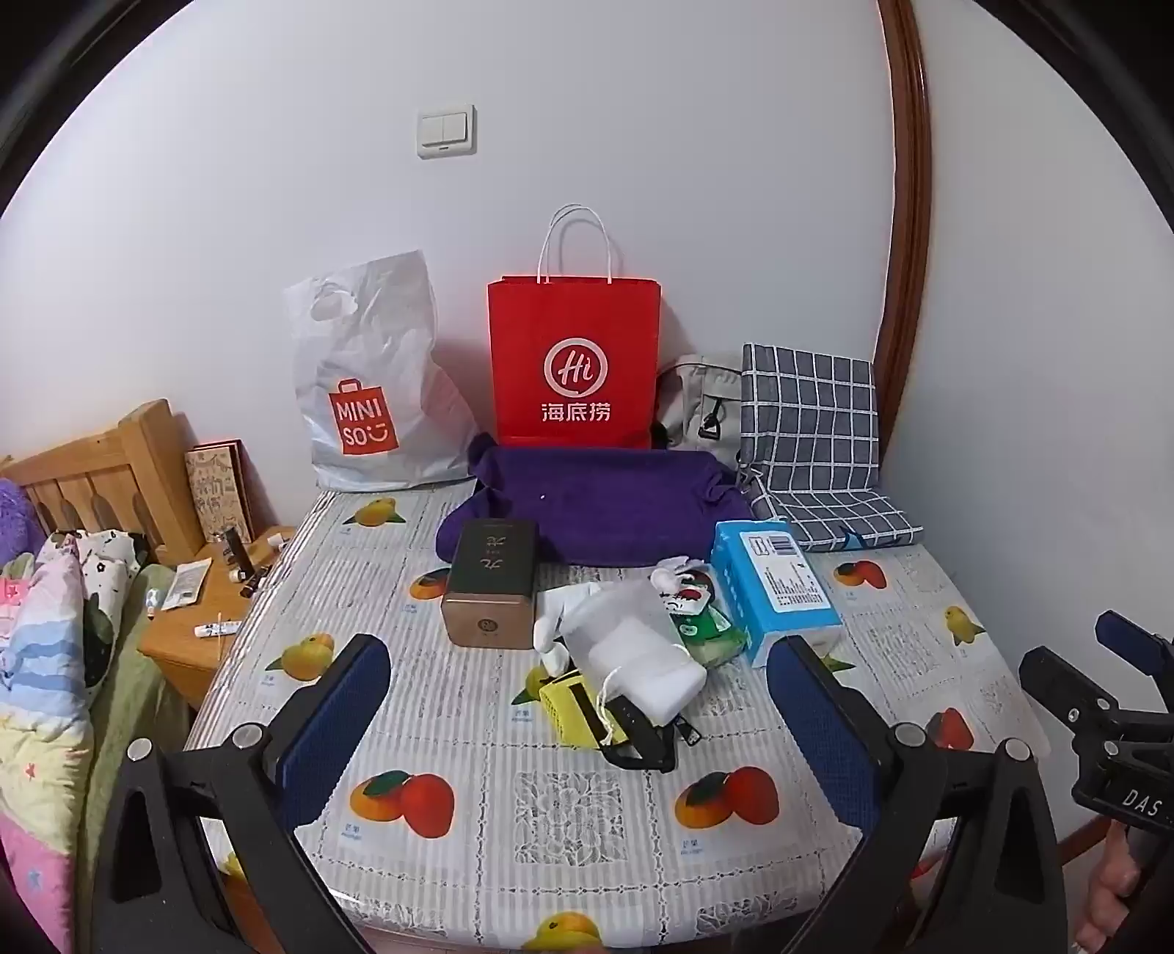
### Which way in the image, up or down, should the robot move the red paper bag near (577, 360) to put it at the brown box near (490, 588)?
Down

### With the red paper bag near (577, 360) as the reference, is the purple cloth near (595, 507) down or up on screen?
Down

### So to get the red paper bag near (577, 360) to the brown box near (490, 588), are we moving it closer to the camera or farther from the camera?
Closer

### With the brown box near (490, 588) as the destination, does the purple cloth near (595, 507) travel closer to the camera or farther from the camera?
Closer

